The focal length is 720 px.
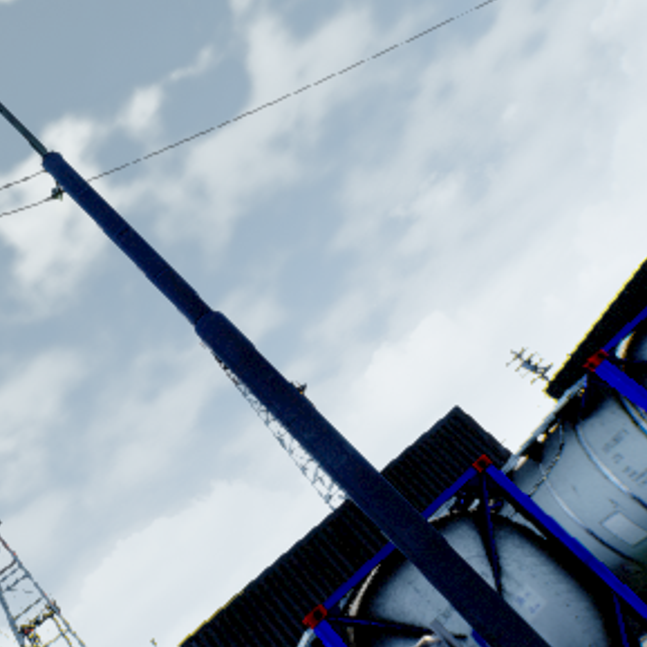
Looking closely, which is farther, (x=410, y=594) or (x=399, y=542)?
(x=410, y=594)

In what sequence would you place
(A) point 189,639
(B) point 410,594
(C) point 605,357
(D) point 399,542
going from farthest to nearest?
1. (A) point 189,639
2. (C) point 605,357
3. (B) point 410,594
4. (D) point 399,542

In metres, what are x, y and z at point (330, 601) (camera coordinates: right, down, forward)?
(-0.02, 3.00, 8.10)

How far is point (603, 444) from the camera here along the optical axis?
11366 mm

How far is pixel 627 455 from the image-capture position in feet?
36.1

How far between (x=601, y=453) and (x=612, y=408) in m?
0.86

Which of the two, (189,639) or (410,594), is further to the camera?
(189,639)

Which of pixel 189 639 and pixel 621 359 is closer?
pixel 621 359

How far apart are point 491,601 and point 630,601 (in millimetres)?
4123

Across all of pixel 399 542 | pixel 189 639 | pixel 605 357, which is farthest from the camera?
pixel 189 639

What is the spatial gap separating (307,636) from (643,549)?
19.2 ft

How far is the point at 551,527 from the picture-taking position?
8.97 meters

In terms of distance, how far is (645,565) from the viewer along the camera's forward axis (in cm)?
1242

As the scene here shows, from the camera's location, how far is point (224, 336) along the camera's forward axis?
20.1 ft

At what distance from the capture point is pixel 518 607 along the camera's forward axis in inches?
331

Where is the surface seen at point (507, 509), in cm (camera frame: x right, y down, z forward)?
(323, 345, 1457)

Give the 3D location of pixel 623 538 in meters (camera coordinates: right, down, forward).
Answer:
(4.35, 3.23, 12.16)

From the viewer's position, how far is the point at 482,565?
28.4 feet

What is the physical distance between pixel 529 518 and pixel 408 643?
211 cm

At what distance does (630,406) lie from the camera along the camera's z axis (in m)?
10.6

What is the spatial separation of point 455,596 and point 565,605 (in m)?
3.85

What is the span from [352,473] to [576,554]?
4332mm

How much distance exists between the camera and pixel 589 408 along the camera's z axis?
11.5 meters
